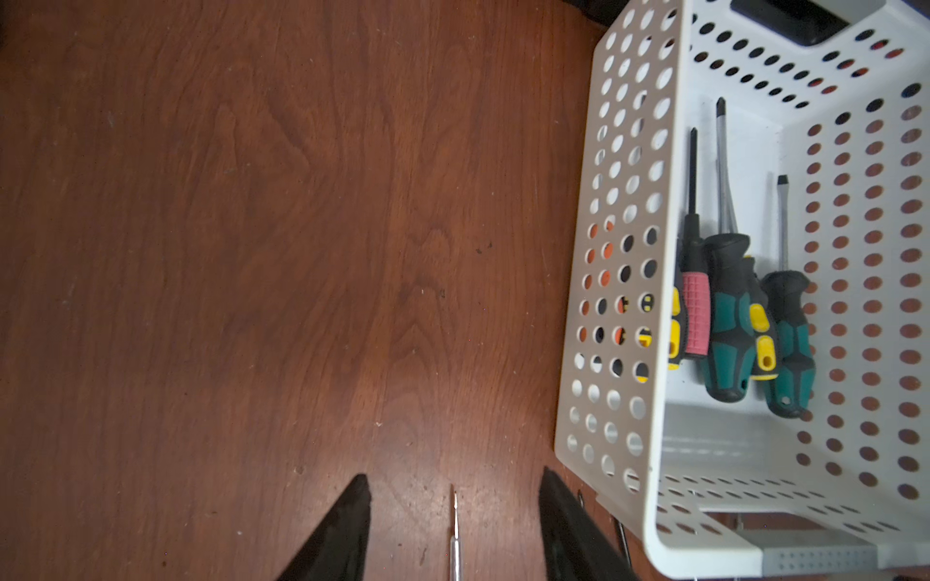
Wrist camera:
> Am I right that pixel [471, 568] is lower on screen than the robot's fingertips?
Yes.
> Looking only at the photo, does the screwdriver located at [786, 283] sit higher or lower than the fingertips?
The screwdriver located at [786, 283] is higher in the photo.
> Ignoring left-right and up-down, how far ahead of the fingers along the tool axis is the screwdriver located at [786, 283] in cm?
15.6 cm forward.
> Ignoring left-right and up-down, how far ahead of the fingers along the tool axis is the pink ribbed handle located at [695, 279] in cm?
14.2 cm forward.
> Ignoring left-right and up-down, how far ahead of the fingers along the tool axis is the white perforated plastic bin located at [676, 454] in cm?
9.7 cm forward.
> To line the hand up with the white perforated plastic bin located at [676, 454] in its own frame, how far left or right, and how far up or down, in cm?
Move the gripper 15.7 cm right and 10.8 cm down.
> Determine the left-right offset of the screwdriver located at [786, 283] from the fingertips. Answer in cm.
About 24.6 cm right, I think.
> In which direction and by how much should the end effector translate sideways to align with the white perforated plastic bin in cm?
Should be 15.7 cm right.
